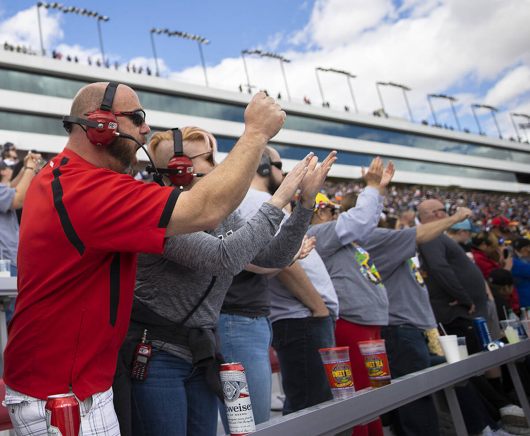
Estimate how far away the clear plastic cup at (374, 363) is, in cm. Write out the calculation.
Endpoints: (370, 340), (379, 387)
Real size ≈ 18.1 cm
Size in pixels = √((379 − 370)² + (387 − 340)²) = 48 px
Focal length ≈ 450 px
Distance = focal length × real size / size in pixels = 450 × 18.1 / 48 = 169.7 cm
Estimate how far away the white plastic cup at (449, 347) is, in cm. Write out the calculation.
Endpoints: (446, 335), (455, 362)
Real size ≈ 13.7 cm
Size in pixels = √((455 − 446)² + (362 − 335)²) = 28 px
Distance = focal length × real size / size in pixels = 450 × 13.7 / 28 = 220.2 cm
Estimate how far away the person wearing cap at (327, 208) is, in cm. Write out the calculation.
Endpoints: (319, 192), (313, 225)
Real size ≈ 24.2 cm
Size in pixels = √((319 − 313)² + (225 − 192)²) = 34 px
Distance = focal length × real size / size in pixels = 450 × 24.2 / 34 = 320.3 cm
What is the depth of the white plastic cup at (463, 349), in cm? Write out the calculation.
Endpoints: (460, 337), (464, 358)
Real size ≈ 11.1 cm
Size in pixels = √((464 − 460)² + (358 − 337)²) = 21 px
Distance = focal length × real size / size in pixels = 450 × 11.1 / 21 = 237.9 cm
